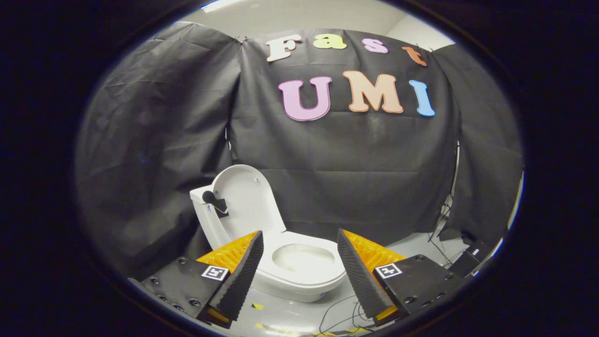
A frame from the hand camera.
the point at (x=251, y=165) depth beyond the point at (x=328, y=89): 7.4 in
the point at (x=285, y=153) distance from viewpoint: 33.5 in
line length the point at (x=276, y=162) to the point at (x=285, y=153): 3.2 in
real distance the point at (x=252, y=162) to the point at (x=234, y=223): 18.1 in
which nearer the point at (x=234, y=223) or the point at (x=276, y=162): the point at (x=234, y=223)
